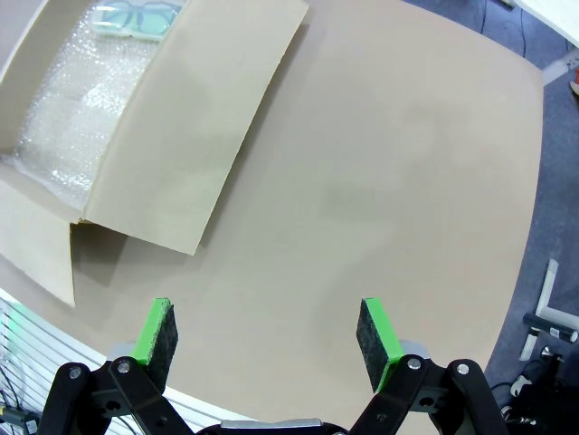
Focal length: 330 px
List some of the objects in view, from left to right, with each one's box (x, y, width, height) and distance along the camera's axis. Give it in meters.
- open cardboard box: [0, 0, 308, 305]; 0.311 m
- white wire rack: [0, 289, 251, 146]; 0.393 m
- clear bubble wrap: [10, 5, 148, 205]; 0.380 m
- eyeglasses: [91, 0, 91, 40]; 0.351 m

